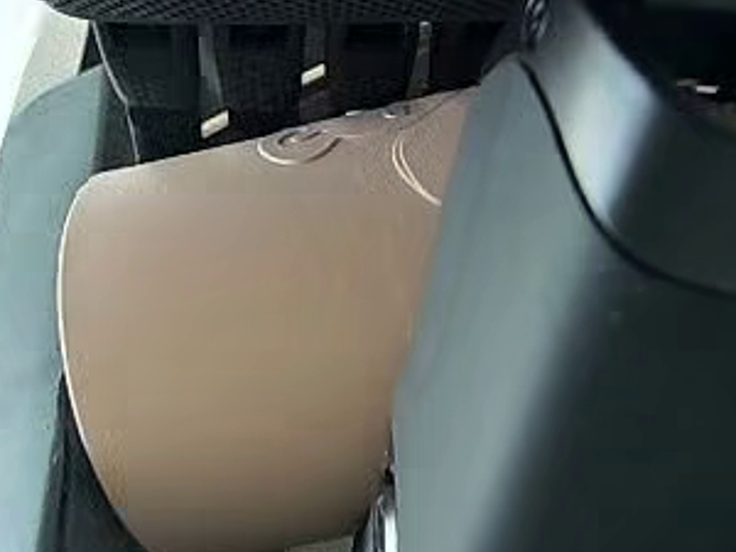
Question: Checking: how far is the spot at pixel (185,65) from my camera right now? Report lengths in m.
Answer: ~0.118 metres.

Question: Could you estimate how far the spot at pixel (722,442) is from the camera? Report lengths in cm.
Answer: ~6.6 centimetres.

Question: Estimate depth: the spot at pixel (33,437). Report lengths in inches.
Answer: ~3.9 inches.

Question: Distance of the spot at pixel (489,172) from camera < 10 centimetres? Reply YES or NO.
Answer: YES.

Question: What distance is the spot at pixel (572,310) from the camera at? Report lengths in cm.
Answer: ~6.0 centimetres.

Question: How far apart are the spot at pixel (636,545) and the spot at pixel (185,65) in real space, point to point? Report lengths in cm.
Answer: ~9.2 centimetres.

